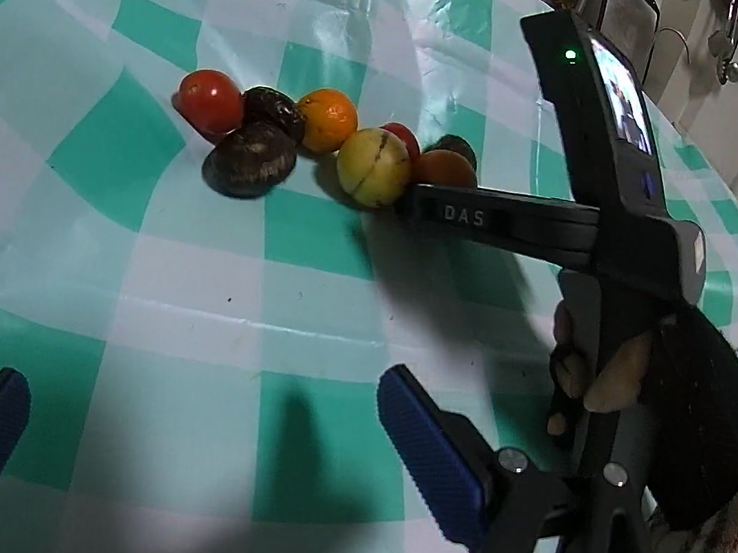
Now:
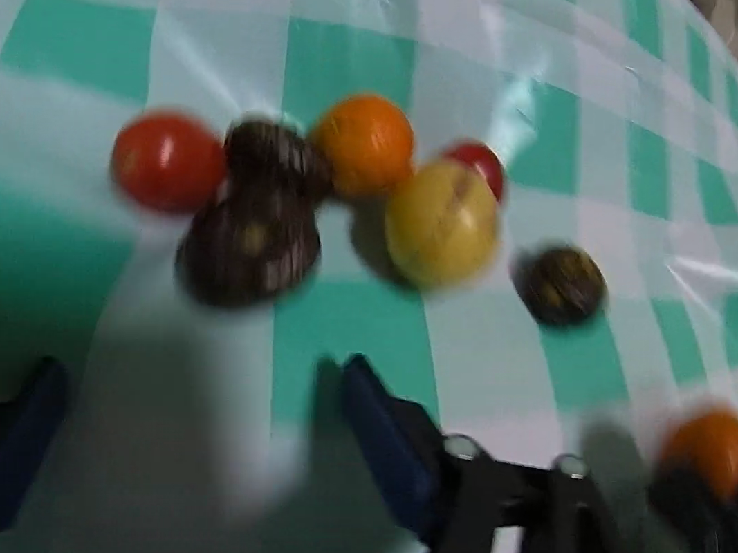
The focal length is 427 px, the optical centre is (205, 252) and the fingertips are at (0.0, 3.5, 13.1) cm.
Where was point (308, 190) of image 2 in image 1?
[290, 132]
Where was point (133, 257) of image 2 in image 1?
[182, 151]
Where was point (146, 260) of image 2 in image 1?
[188, 156]
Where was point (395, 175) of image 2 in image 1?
[345, 136]
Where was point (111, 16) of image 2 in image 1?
[174, 18]
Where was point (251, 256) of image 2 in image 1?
[256, 156]
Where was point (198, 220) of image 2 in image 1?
[222, 140]
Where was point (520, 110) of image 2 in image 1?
[437, 119]
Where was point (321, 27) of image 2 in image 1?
[305, 50]
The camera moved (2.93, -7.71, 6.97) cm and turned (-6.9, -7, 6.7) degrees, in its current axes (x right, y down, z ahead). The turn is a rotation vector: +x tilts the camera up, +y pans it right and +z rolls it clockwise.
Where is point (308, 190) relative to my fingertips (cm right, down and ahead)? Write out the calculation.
Match in image 1: (290, 132)
Lens distortion: small
Without the rotation = (290, 132) rotated by (6.9, 7, -6.7) degrees = (332, 56)
Parallax in y = 56 - 190 = -134 px
Pixels from centre = 56 - 252 = -196 px
Depth = (focal length * move down - pixels from centre * move ahead) / parallax = (427 * (-7.71) - (-196) * 6.97) / (-134) = (-3292.17 - (-1366.12)) / (-134) = -1926.05 / (-134) = 14.4 cm
Right of the camera = (x - centre x) * depth / focal length = (308 - 205) * 14.4 / 427 = 3.5 cm
Down from the camera = (y - centre y) * depth / focal length = (190 - 252) * 14.4 / 427 = -2.1 cm
Offset = (right, down, depth) - fingertips = (3.5, -2.1, 14.4) - (0.0, 3.5, 13.1) = (3.5, -5.6, 1.3) cm
If I closed now, would that point be between the fingertips? no
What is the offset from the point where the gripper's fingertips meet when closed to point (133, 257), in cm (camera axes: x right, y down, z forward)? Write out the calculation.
Match in image 1: (182, 151)
Lens distortion: small
Without the rotation = (182, 151) rotated by (6.9, 7, -6.7) degrees = (219, 95)
Parallax in y = 95 - 257 = -162 px
Pixels from centre = 95 - 252 = -157 px
Depth = (focal length * move down - pixels from centre * move ahead) / parallax = (427 * (-7.71) - (-157) * 6.97) / (-162) = (-3292.17 - (-1094.29)) / (-162) = -2197.88 / (-162) = 13.6 cm
Right of the camera = (x - centre x) * depth / focal length = (133 - 205) * 13.6 / 427 = -2.3 cm
Down from the camera = (y - centre y) * depth / focal length = (257 - 252) * 13.6 / 427 = 0.2 cm
Offset = (right, down, depth) - fingertips = (-2.3, 0.2, 13.6) - (0.0, 3.5, 13.1) = (-2.3, -3.3, 0.5) cm
If I closed now, would that point be between the fingertips? no
